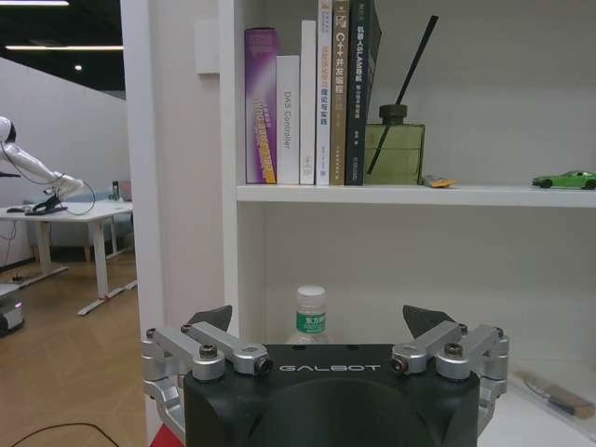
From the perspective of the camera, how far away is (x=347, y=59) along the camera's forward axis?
0.471m

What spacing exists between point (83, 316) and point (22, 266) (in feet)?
5.238

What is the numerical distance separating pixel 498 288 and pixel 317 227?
0.367 m

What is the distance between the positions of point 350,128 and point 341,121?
1.5 cm

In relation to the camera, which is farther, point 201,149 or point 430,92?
point 201,149

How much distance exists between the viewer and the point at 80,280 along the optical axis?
3.332m

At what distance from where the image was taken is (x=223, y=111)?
0.435 m

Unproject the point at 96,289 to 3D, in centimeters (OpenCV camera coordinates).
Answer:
(-175.9, 52.7, 315.2)

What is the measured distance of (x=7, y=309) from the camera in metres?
2.316

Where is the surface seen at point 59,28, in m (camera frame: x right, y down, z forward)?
(-3.385, -2.820, 5.111)

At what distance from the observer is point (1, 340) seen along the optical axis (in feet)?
7.436

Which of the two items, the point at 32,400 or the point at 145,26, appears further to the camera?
the point at 32,400

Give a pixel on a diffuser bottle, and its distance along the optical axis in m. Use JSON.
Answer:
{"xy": [392, 149], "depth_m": 0.540}

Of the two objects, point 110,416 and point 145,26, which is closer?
point 145,26

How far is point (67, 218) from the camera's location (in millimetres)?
2727

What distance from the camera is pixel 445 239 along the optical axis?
686mm

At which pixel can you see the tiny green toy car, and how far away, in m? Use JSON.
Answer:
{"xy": [564, 181], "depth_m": 0.489}

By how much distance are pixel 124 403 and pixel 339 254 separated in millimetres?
1544

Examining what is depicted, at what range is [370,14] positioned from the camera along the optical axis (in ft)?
1.512
